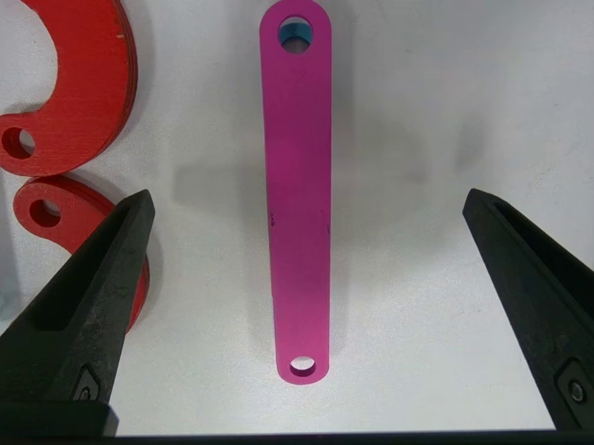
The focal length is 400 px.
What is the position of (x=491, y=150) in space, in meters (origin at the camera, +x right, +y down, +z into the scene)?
(0.065, -0.024, 0.134)

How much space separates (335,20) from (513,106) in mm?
64

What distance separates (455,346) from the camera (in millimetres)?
163

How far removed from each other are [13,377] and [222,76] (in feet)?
0.308

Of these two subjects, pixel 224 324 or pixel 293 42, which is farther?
pixel 224 324

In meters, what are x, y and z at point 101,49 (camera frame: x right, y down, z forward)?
(-0.055, -0.049, 0.109)

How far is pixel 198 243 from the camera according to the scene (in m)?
0.141

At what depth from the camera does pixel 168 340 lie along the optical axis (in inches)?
6.12

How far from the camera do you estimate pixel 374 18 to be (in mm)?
117

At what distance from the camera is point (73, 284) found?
0.083 metres

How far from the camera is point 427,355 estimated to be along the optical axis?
16.4 centimetres

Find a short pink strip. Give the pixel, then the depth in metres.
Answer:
[298,198], 0.128 metres

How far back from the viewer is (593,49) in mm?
124

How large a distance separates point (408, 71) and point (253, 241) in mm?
75

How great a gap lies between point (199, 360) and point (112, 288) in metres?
0.083

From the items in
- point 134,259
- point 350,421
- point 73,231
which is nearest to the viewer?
point 134,259

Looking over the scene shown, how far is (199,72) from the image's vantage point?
0.393 feet

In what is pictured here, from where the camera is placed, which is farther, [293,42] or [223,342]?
[223,342]
